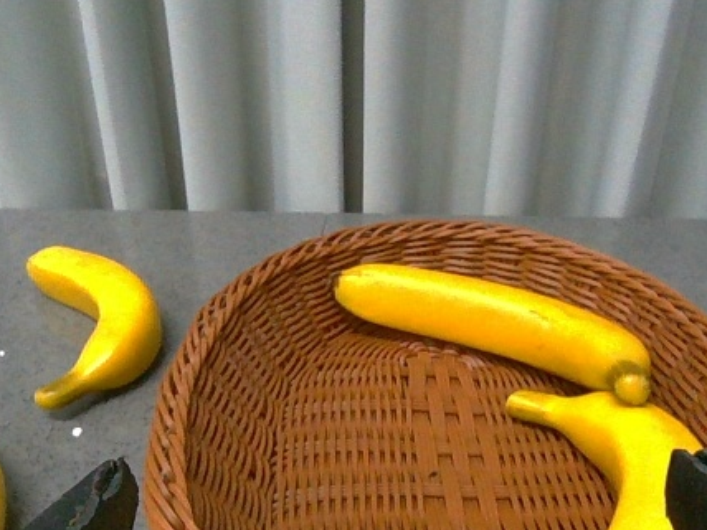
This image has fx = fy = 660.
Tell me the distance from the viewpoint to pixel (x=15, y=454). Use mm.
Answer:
around 325 millimetres
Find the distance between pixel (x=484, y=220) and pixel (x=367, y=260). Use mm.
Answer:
around 263 millimetres
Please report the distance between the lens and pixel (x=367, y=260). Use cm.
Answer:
around 41.9 centimetres
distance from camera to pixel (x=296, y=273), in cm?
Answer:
around 38.8 centimetres
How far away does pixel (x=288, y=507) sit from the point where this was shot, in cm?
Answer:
around 28.1 centimetres
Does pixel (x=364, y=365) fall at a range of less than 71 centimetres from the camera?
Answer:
yes
